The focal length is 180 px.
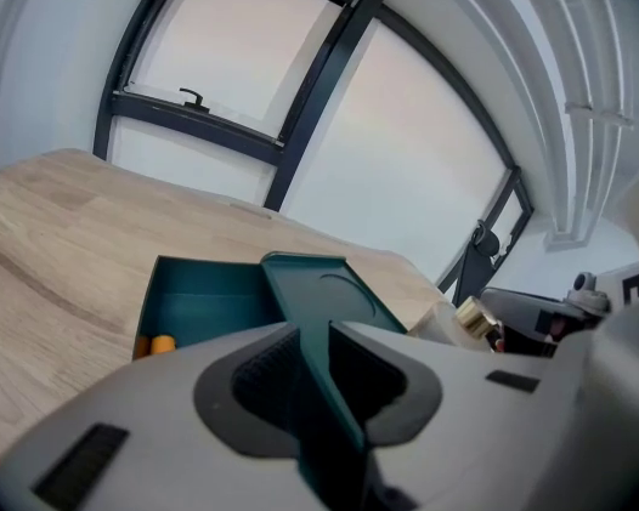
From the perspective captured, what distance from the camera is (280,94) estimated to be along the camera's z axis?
55.8 cm

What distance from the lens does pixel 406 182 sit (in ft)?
3.04

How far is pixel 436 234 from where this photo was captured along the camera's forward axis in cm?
122.0

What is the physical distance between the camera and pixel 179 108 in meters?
0.46

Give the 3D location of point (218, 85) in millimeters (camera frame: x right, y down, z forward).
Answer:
(-394, -657, 474)

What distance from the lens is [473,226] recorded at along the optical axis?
1.29 meters

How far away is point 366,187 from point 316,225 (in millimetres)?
327

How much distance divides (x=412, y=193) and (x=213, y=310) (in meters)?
1.11

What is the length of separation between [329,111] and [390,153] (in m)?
0.37

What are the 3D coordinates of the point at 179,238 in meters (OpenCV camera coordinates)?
(-0.220, -0.022, 0.242)

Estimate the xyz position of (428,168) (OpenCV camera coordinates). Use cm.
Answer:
(63.4, -48.8, 90.0)

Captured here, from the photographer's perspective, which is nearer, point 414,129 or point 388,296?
point 388,296

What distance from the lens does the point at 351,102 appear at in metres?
0.64

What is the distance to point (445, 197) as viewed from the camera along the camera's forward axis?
1048 mm

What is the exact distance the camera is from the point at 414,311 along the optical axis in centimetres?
40.8

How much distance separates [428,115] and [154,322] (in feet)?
4.01

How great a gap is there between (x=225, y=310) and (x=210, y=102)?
803mm

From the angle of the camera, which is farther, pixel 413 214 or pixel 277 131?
pixel 413 214

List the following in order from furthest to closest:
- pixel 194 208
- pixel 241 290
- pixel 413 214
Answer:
pixel 413 214 > pixel 194 208 > pixel 241 290

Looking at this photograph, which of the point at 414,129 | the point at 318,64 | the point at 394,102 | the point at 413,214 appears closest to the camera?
the point at 318,64

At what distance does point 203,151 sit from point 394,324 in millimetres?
846

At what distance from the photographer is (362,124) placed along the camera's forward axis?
701 millimetres
